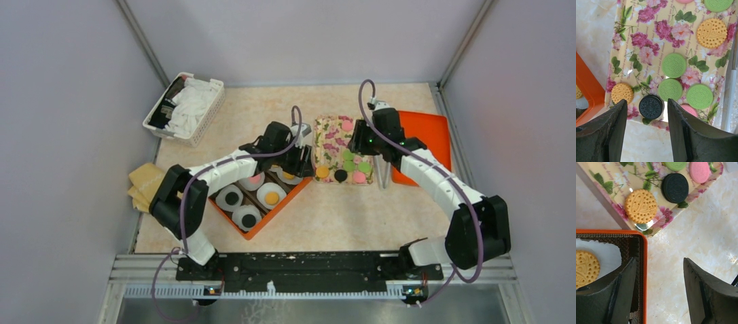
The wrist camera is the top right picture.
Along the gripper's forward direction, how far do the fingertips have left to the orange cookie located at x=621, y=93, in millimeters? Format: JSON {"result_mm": 92}
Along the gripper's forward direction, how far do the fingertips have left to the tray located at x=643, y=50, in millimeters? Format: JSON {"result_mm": 150}
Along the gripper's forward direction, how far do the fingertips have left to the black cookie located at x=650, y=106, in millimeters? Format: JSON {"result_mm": 63}
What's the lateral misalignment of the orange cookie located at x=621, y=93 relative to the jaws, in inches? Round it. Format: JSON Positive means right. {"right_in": -2}
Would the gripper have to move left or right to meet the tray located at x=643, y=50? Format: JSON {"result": "left"}
